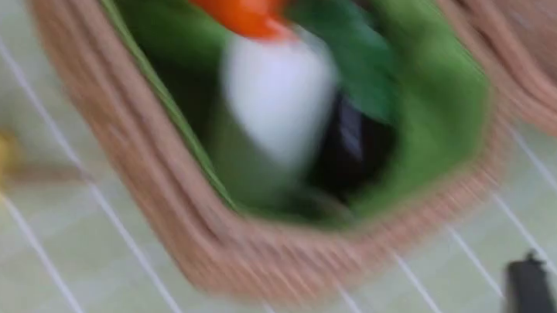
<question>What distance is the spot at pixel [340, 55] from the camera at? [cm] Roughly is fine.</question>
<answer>About 35 cm.</answer>
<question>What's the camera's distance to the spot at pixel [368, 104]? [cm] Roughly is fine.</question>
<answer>Its depth is about 36 cm.</answer>
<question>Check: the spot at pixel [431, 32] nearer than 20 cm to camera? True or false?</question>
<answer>False</answer>
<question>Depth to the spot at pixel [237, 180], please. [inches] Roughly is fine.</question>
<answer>The spot at pixel [237, 180] sits about 14 in away.</answer>
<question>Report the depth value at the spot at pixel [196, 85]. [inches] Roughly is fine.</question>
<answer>It's 17 in away.</answer>
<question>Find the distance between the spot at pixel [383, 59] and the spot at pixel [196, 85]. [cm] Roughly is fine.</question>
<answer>Around 12 cm, point to point.</answer>
